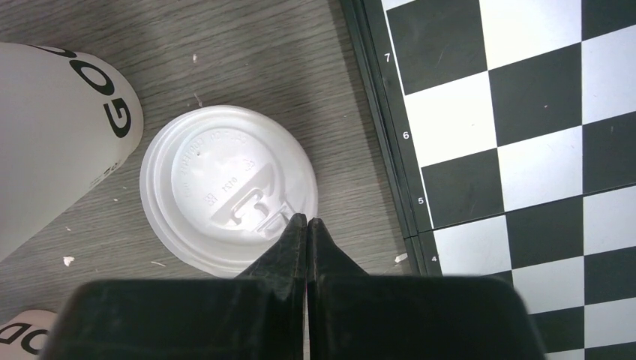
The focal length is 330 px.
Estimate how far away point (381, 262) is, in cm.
20.5
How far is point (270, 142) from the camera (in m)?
0.158
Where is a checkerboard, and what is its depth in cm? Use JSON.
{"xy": [515, 67], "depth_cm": 13.4}
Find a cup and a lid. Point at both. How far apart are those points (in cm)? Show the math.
Cup: at (71, 118), depth ≈ 12.4 cm
Lid: at (228, 179), depth ≈ 16.6 cm
Offset in the image plane ≈ 5.5 cm
Depth offset = 16.6 - 12.4 = 4.2 cm
Distance = √(offset in the image plane² + depth offset²) = √(5.5² + 4.2²) = 6.9 cm
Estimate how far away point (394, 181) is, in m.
0.160
